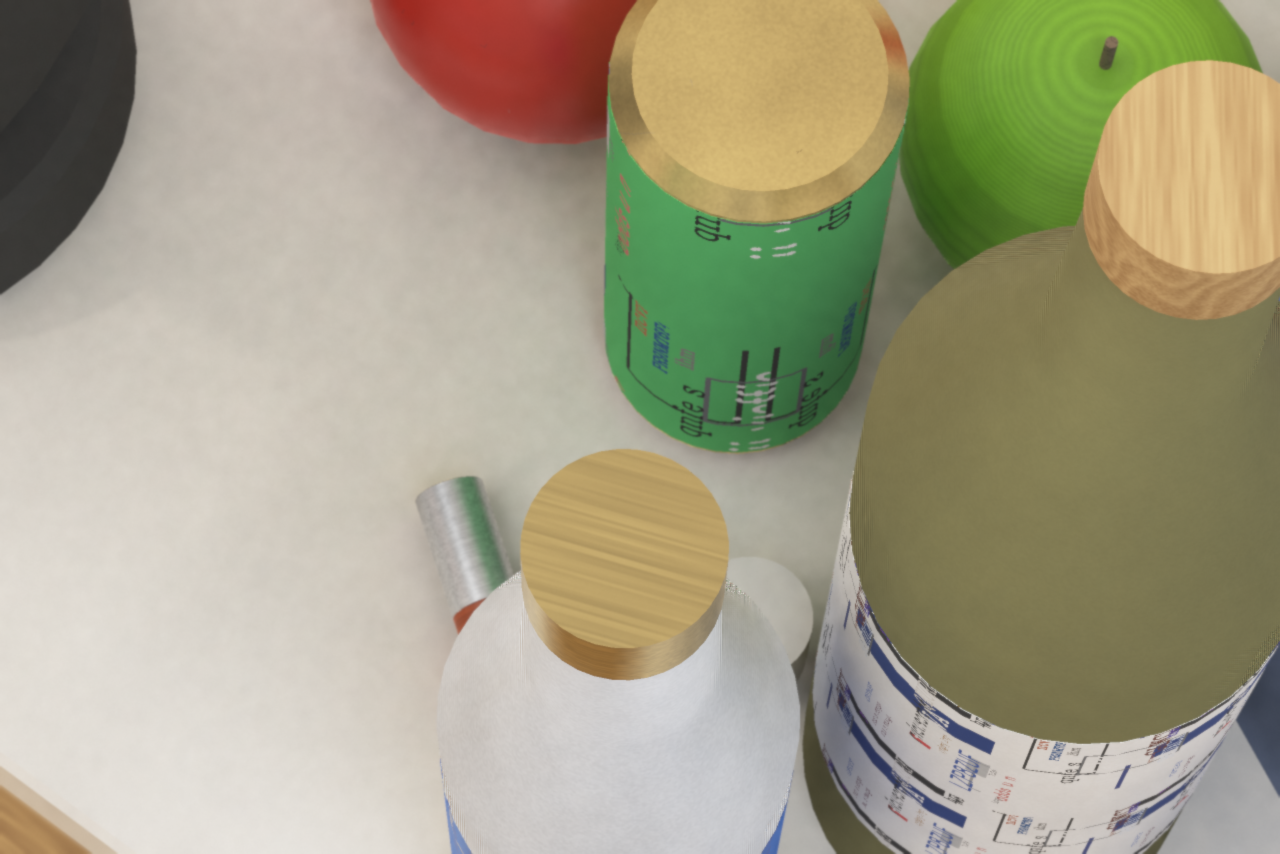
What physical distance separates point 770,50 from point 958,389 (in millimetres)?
124

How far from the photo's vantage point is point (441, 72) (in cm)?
82.2

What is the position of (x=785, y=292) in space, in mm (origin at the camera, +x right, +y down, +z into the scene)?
(26, -24, 754)

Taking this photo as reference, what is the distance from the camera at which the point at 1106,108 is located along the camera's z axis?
79.5cm

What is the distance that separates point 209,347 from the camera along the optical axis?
849 millimetres

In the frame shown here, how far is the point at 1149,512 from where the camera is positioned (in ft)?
1.99

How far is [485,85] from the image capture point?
818 mm

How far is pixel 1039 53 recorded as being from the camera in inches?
31.47

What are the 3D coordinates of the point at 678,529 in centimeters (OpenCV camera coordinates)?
(0.6, 1.5, 59.5)

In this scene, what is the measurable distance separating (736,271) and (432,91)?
113 millimetres

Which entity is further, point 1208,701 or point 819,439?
point 819,439

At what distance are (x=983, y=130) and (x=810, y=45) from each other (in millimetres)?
83

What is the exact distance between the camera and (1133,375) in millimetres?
574

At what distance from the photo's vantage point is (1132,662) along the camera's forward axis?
0.63 m

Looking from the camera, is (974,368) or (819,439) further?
(819,439)

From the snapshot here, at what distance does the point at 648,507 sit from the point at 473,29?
23.4 centimetres

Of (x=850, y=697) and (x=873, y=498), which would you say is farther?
(x=850, y=697)

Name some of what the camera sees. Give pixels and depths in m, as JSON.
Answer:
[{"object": "can", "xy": [747, 209], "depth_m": 0.719}]
